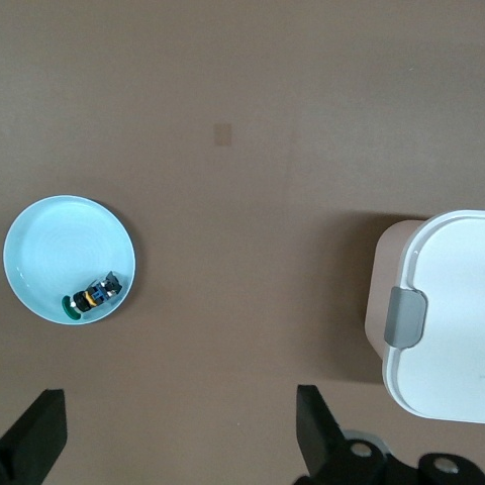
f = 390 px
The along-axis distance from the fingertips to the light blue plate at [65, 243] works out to 39.4cm.
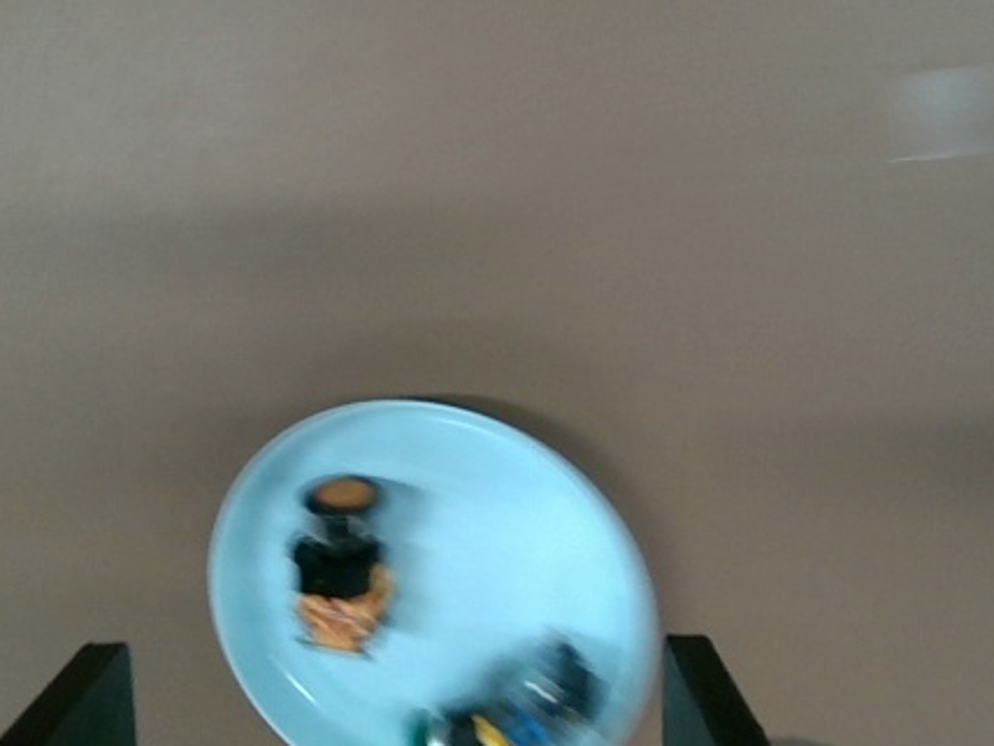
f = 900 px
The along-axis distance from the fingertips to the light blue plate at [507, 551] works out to 20.2cm.
